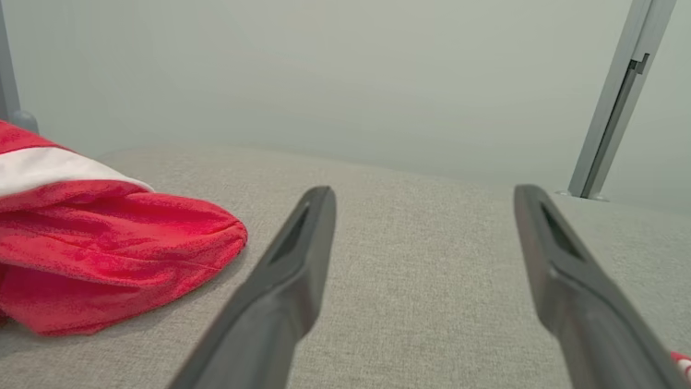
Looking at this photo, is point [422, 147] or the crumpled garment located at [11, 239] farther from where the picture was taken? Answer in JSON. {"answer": "point [422, 147]"}
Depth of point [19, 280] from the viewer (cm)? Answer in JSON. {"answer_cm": 27.0}
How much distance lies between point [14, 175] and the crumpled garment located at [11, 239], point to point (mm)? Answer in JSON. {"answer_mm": 31}
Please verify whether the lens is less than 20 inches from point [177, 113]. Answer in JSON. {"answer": false}
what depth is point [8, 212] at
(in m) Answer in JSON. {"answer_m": 0.251}
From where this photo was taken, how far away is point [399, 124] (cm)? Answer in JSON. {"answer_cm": 75.5}
